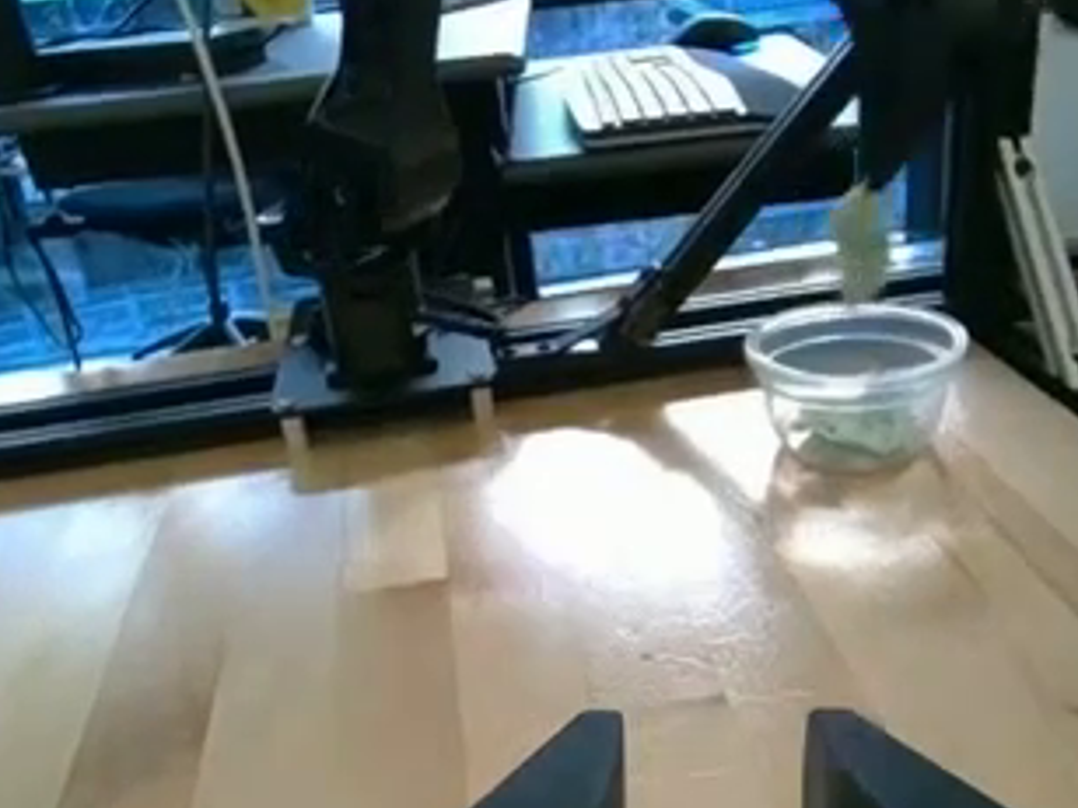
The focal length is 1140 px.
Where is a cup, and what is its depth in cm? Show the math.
Position in the image: (859, 386)
Endpoints: (757, 384), (950, 384)
Span in pixels = 950 - 757 = 193 px
Physical span: about 8.4 cm
Depth = focal length * physical span / span in pixels = 1140 * 8.4 / 193 = 49.6 cm
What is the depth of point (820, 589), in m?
0.445
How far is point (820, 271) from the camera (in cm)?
69.0
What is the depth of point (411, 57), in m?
0.533
